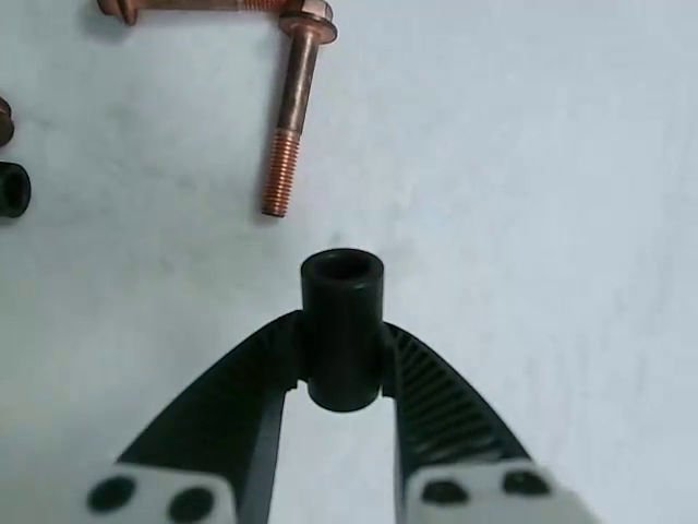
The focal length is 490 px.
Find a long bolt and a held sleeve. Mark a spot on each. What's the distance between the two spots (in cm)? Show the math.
Long bolt: at (292, 115), depth ~ 17.1 cm
Held sleeve: at (344, 288), depth ~ 11.5 cm
Offset in the image plane ~ 6.1 cm
Depth offset = 17.1 - 11.5 = 5.6 cm
Straight-line distance = sqrt(offset in the image plane**2 + depth offset**2) = sqrt(6.1**2 + 5.6**2) = 8.3 cm
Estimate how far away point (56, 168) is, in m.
0.171
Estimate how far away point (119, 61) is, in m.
0.177
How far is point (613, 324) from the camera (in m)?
0.188
